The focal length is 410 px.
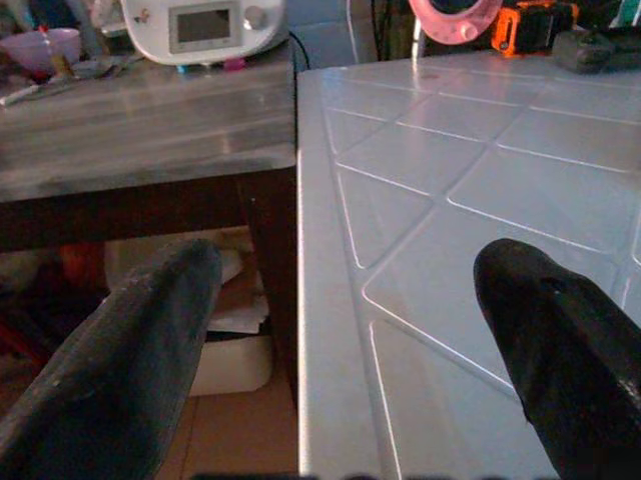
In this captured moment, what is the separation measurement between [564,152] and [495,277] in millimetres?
271

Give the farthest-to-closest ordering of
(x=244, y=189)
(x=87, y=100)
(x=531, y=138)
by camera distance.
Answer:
(x=87, y=100)
(x=244, y=189)
(x=531, y=138)

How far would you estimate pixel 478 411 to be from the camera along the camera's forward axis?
14.1 cm

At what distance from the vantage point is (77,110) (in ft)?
1.812

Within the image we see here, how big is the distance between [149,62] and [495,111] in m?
0.662

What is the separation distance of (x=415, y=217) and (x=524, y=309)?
175mm

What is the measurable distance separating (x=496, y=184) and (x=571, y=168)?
0.059 metres

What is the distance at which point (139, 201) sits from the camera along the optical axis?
388 mm

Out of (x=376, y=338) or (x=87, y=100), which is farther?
(x=87, y=100)

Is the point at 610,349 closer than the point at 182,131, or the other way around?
the point at 610,349

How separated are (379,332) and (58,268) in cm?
106.6

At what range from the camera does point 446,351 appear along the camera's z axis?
0.537 ft

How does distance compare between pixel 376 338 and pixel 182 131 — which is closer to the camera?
pixel 376 338

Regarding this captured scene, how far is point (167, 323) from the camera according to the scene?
0.231 feet

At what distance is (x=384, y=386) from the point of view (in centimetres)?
15.4

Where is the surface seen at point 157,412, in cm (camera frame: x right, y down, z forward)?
(-2.8, 2.9, 6.8)

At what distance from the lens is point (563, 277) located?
3.00 inches

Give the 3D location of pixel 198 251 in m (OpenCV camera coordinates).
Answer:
(-0.027, 0.003, 0.089)

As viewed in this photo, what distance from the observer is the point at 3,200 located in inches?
14.64

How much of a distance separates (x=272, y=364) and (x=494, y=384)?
867mm

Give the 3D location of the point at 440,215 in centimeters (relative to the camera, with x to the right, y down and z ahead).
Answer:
(7.2, -1.4, 25.0)

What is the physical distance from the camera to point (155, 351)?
66mm

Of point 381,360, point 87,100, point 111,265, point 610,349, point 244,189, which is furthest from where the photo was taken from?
point 111,265
